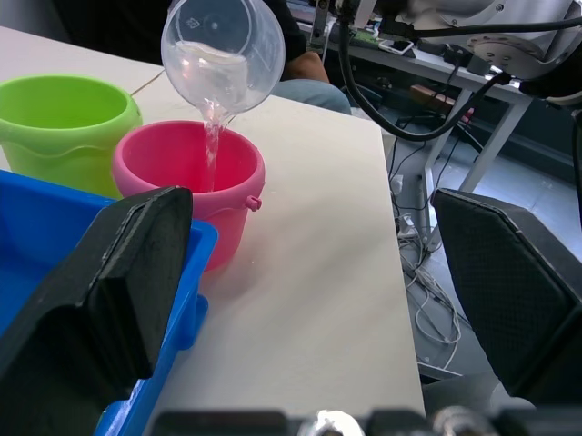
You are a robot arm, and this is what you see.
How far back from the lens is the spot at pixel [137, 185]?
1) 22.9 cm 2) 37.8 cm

1

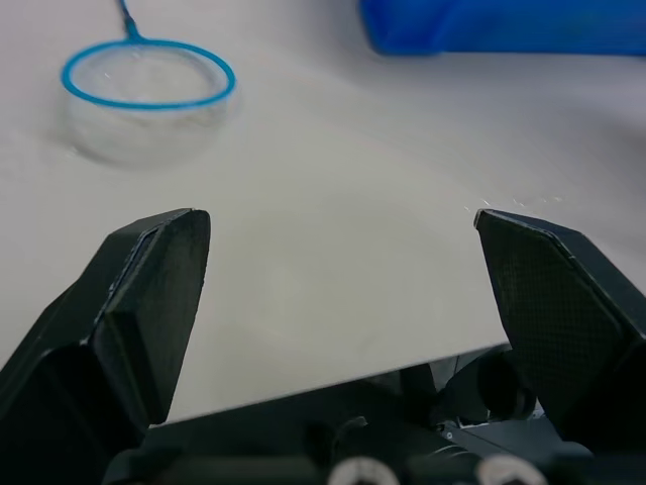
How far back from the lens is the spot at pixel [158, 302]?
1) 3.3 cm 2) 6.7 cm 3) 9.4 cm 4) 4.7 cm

2

